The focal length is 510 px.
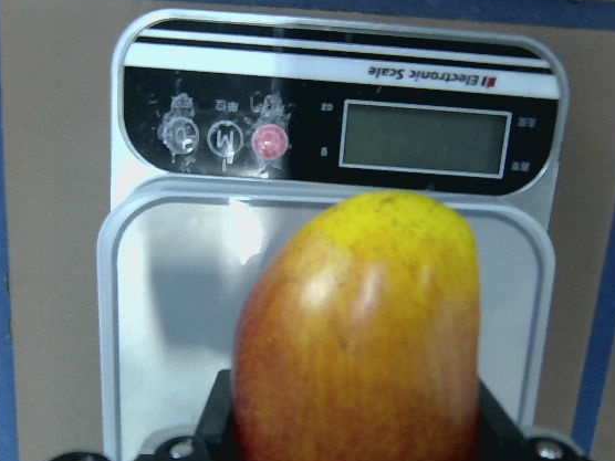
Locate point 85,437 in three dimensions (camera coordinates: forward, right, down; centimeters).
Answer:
(20.4, -8.9, 8.3)

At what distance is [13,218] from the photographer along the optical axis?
187 mm

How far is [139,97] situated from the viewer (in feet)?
0.531

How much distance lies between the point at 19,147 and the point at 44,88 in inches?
0.91

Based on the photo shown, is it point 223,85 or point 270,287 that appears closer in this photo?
point 270,287

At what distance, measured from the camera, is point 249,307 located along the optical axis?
0.129 metres

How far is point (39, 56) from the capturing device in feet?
0.578

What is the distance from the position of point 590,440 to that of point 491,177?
5.00 inches

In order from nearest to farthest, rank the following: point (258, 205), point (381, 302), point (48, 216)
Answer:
point (381, 302) → point (258, 205) → point (48, 216)

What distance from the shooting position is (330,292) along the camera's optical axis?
0.112 meters

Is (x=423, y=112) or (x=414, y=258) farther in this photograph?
(x=423, y=112)

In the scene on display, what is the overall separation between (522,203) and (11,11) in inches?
7.28

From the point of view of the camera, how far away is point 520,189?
170mm

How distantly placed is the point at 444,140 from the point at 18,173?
0.492 feet

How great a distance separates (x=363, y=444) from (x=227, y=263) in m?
0.072

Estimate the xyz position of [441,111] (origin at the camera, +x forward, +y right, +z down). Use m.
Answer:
(0.165, 0.043, -0.038)

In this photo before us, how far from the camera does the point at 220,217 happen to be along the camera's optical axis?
6.20 inches

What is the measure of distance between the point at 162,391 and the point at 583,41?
0.190m

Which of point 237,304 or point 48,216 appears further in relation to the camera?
point 48,216

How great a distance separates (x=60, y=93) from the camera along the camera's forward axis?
17.9 cm

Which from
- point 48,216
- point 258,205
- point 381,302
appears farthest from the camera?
point 48,216

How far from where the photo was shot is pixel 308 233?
0.124 metres

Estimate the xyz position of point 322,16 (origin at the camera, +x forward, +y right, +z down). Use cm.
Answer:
(17.8, 0.5, -7.4)
